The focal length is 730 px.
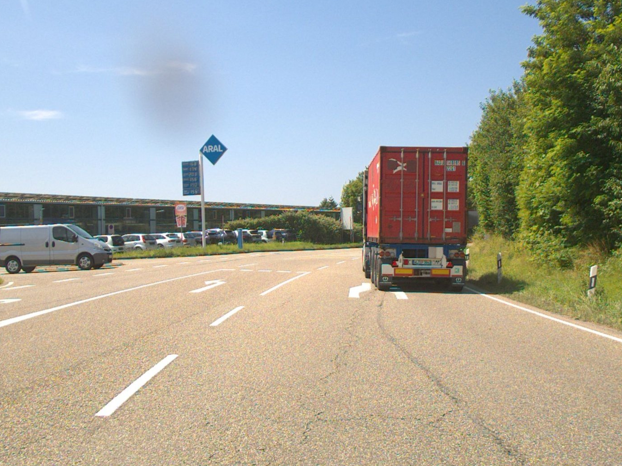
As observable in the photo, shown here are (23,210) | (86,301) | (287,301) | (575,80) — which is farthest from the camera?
(23,210)

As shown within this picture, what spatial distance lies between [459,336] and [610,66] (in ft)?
41.3

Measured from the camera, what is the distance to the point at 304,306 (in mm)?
15822

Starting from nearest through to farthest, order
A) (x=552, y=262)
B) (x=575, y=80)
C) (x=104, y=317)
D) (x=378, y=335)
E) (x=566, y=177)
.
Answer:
(x=378, y=335) → (x=104, y=317) → (x=575, y=80) → (x=566, y=177) → (x=552, y=262)

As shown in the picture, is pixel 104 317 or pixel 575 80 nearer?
pixel 104 317

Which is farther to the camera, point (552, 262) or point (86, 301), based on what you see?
point (552, 262)

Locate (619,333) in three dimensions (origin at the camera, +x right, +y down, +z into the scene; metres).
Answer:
(5.06, 1.57, 11.94)

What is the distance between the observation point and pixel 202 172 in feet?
168

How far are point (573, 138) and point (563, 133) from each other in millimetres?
423

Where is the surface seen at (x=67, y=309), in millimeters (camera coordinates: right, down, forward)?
(-4699, 1423, 13971)

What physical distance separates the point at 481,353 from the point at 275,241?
5310 cm

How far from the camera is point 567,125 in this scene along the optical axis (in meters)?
23.2

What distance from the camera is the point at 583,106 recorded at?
23.0 metres

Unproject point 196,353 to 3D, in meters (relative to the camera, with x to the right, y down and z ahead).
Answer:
(-1.51, 1.50, 9.48)

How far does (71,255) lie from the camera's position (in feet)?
101

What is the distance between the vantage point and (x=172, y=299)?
54.7 ft

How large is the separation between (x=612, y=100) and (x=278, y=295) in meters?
10.4

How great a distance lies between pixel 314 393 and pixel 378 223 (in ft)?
47.2

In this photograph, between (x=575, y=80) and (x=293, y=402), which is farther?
(x=575, y=80)

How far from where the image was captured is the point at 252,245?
56838 millimetres

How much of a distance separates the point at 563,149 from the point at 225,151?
3198cm

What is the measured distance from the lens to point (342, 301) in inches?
681

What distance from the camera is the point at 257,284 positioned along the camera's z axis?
2187 centimetres
